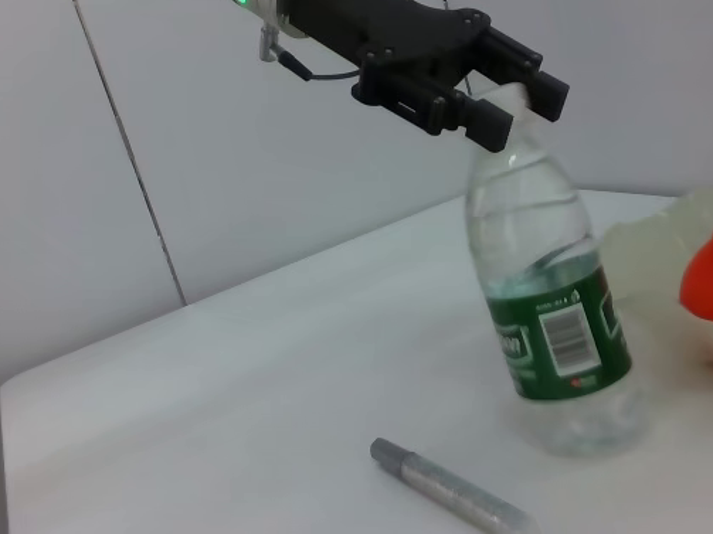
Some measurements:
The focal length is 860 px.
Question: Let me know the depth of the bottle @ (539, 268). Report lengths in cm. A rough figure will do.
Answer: 40 cm.

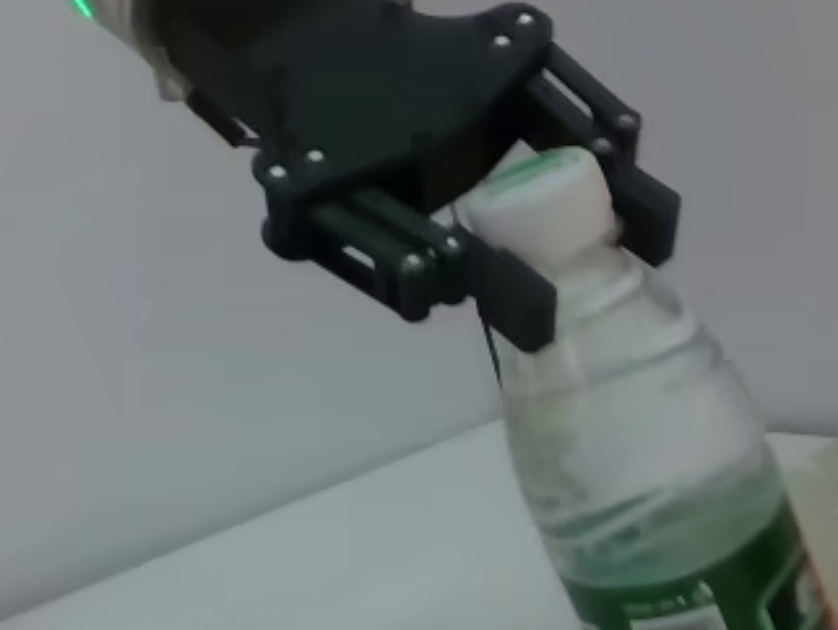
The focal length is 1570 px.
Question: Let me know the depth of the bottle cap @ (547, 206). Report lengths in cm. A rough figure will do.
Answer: 37 cm.

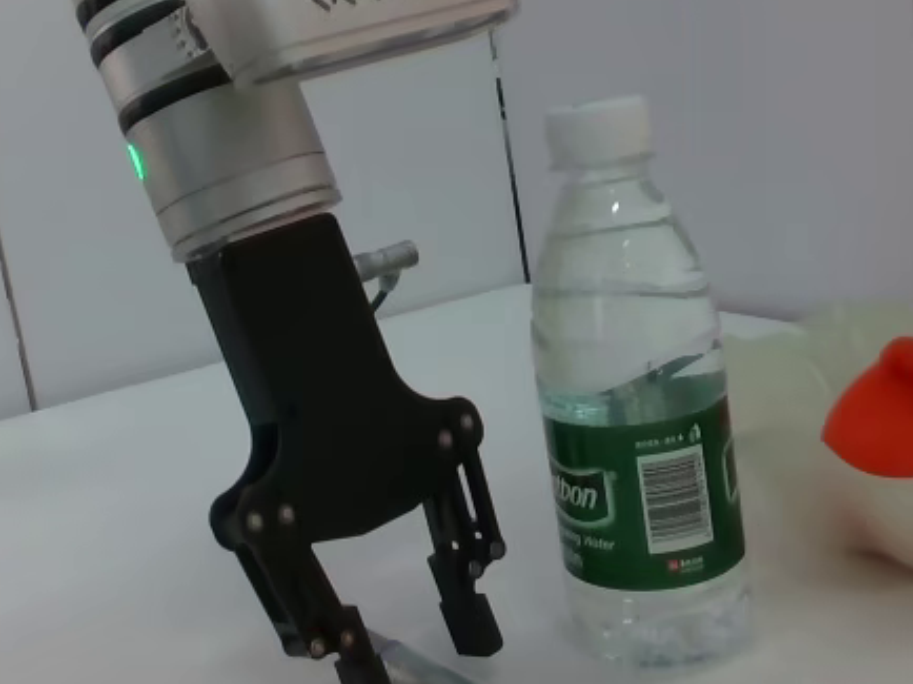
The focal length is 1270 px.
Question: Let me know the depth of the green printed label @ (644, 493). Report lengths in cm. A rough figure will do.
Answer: 39 cm.

